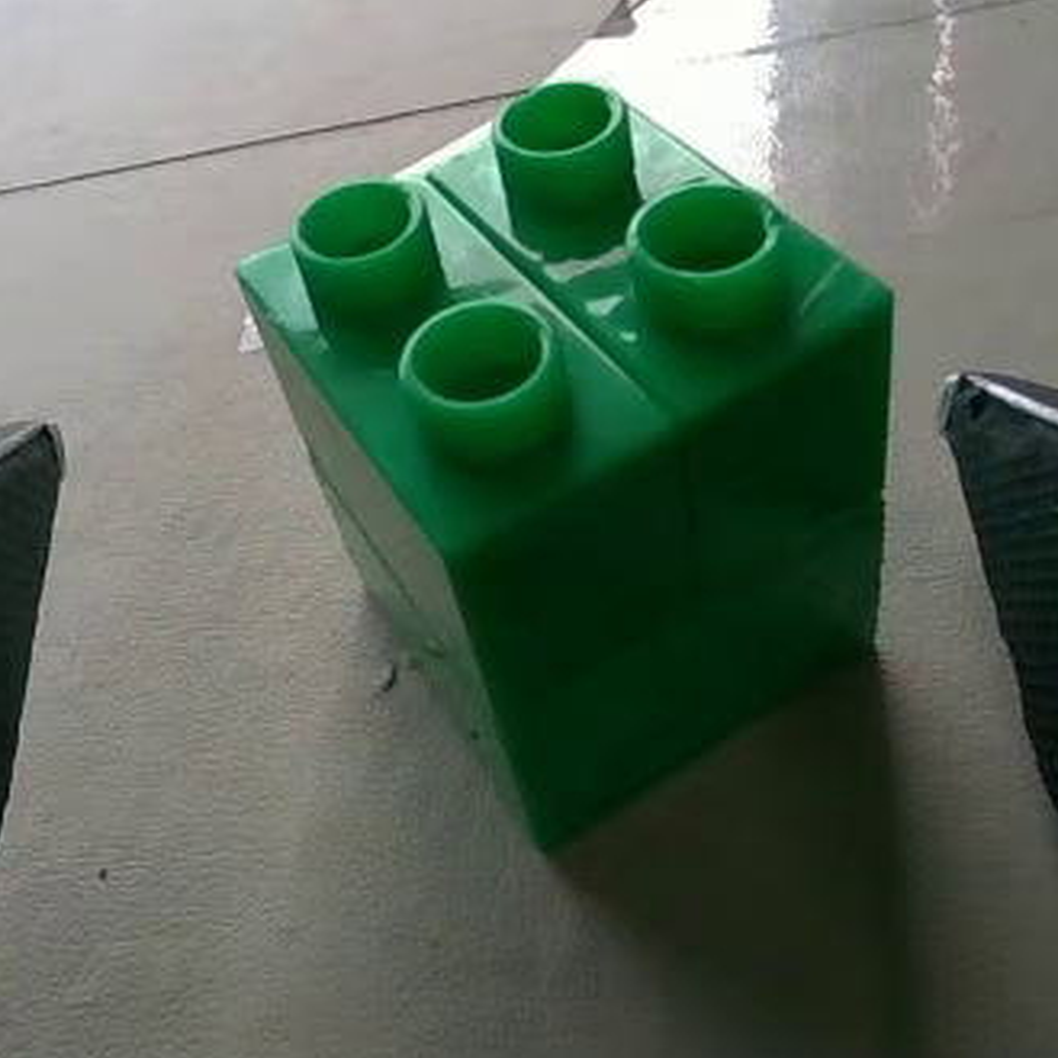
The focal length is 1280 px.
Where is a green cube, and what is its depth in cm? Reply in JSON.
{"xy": [602, 458], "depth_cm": 7.6}
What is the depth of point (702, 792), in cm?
9.8
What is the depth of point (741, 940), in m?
0.091
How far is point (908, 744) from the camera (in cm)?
9.8
